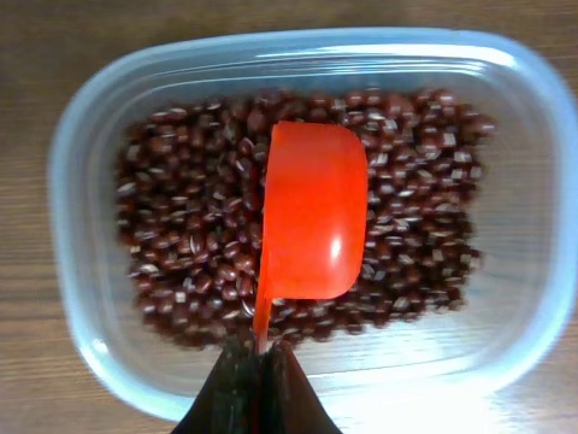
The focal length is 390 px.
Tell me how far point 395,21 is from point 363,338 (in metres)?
0.16

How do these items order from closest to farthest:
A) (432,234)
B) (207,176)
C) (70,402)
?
(207,176), (432,234), (70,402)

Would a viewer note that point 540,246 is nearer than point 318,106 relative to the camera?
No

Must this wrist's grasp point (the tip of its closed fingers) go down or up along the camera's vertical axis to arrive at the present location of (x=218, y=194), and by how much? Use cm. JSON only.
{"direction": "up", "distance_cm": 4.3}

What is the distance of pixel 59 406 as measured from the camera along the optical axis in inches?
7.54

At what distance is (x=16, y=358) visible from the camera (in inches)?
7.32

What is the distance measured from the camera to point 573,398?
22.4cm

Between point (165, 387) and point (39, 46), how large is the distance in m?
0.16

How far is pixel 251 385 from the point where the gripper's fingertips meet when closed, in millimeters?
20

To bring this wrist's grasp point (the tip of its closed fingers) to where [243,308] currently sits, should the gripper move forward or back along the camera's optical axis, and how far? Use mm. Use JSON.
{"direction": "forward", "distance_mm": 51}

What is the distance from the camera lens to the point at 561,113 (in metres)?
0.20

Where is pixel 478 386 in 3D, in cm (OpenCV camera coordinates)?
(10.2, 9.1, 21.6)

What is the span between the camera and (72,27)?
17.0cm

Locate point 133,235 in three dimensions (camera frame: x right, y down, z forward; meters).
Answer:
(-0.055, 0.007, 0.134)

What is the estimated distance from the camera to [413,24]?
7.38 inches

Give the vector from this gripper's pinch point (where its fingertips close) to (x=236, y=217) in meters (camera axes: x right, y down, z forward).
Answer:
(-0.013, -0.035, 0.048)

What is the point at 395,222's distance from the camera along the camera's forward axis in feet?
0.51

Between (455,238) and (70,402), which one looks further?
(70,402)

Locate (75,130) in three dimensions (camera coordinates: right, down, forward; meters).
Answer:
(-0.062, -0.025, 0.108)

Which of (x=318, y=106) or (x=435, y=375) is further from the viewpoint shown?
(x=435, y=375)

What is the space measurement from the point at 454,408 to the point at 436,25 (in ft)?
0.65

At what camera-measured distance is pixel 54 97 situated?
0.17m

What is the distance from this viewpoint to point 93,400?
19.3cm

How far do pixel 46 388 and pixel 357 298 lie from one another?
0.16m

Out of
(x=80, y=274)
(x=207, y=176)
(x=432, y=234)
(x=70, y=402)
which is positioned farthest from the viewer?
(x=70, y=402)

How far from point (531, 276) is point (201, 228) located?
175 millimetres

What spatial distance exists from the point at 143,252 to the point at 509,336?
0.19 meters
